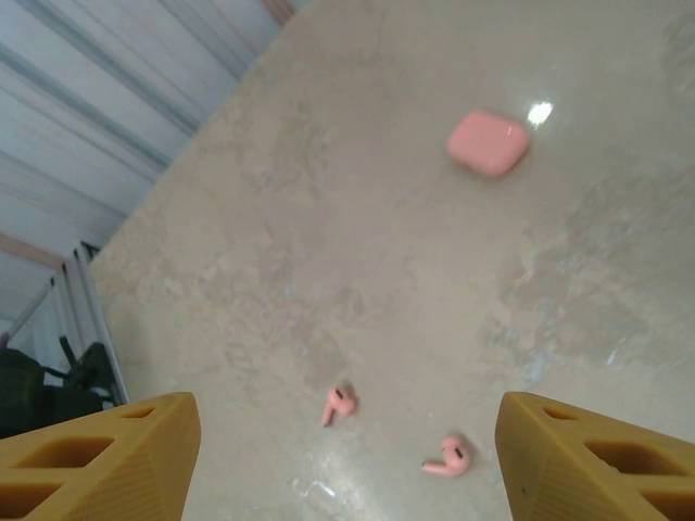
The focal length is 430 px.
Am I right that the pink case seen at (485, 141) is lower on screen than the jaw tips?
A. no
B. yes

A.

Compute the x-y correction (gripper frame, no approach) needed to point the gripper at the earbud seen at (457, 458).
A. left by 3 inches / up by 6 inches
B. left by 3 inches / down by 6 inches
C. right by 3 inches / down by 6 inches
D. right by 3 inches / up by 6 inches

C.

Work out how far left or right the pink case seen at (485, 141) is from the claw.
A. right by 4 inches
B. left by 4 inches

A.

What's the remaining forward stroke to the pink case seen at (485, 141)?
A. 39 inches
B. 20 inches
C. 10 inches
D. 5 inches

C.

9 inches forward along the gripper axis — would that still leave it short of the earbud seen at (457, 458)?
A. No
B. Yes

A.

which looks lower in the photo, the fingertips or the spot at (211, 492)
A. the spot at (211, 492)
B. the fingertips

A.

